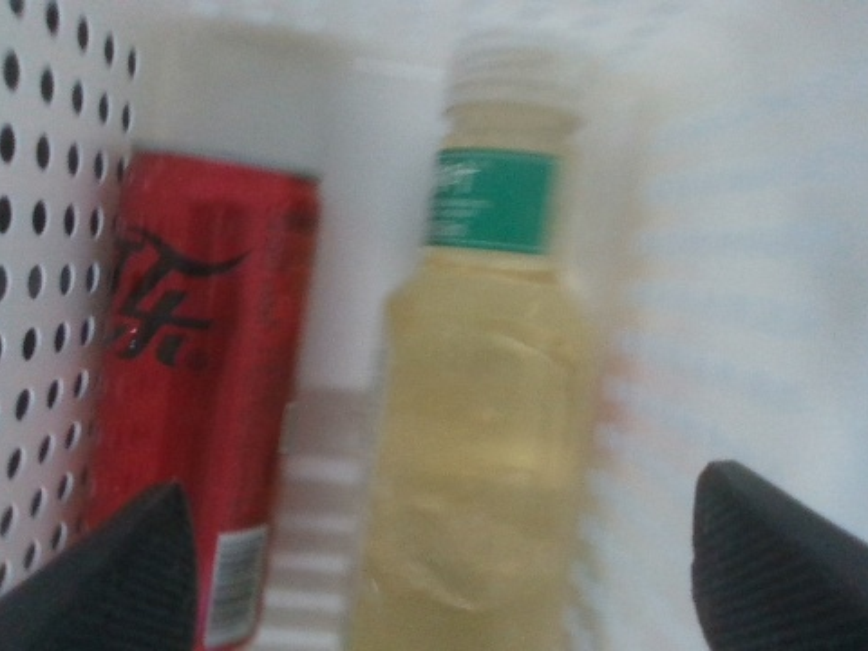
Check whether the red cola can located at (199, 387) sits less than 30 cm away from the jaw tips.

Yes.

